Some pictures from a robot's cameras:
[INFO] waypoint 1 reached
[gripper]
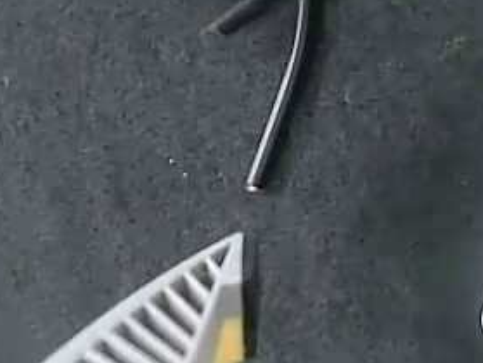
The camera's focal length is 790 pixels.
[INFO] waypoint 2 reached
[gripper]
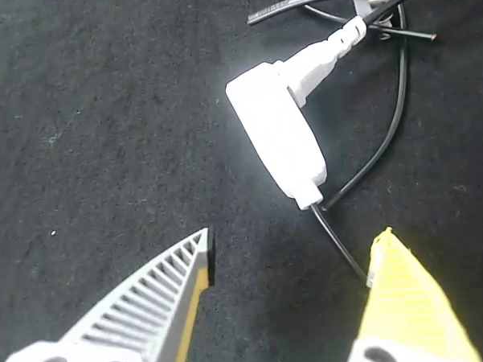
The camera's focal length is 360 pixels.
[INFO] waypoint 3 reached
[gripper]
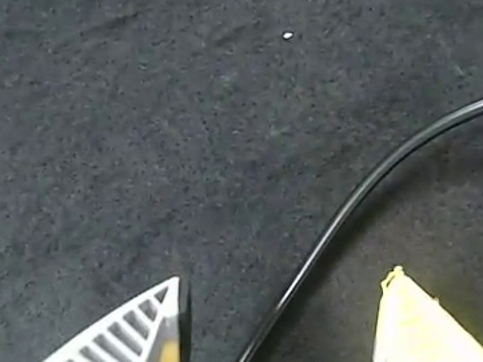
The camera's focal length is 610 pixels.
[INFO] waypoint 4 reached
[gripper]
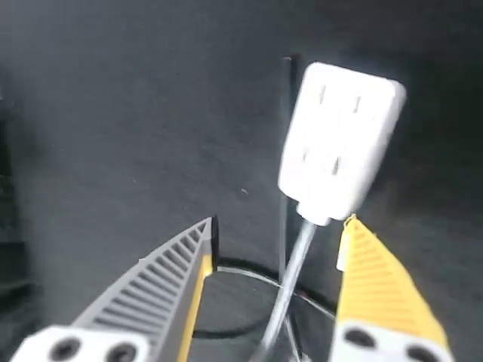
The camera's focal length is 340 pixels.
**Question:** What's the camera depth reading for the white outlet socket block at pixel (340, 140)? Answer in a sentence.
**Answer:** The white outlet socket block at pixel (340, 140) lies at roughly 11.8 centimeters from the camera.

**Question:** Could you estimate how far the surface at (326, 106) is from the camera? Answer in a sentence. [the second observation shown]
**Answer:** The distance from the camera to the surface at (326, 106) is 16.3 centimeters.

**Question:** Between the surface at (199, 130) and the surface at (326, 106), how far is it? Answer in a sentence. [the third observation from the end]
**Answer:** The vector from the surface at (326, 106) to the surface at (199, 130) has a length of 5.9 centimeters.

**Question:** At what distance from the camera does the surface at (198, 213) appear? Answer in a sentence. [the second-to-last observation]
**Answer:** Looking through the camera, the surface at (198, 213) is about 15.0 centimeters away.

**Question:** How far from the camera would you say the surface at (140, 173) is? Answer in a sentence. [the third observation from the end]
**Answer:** From the lens, the surface at (140, 173) is about 17.4 centimeters away.

